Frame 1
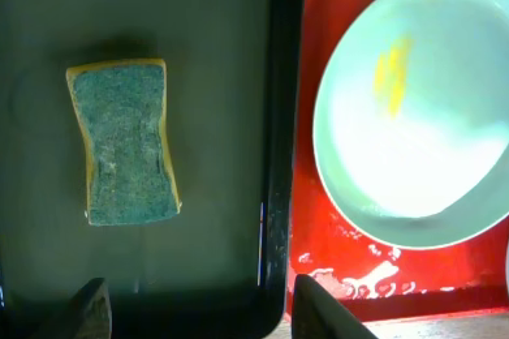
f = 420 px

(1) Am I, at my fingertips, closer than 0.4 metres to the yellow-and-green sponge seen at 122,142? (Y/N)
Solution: Y
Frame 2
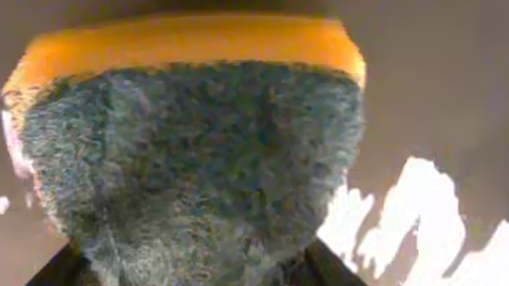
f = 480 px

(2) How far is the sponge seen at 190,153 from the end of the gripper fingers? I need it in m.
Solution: 0.036 metres
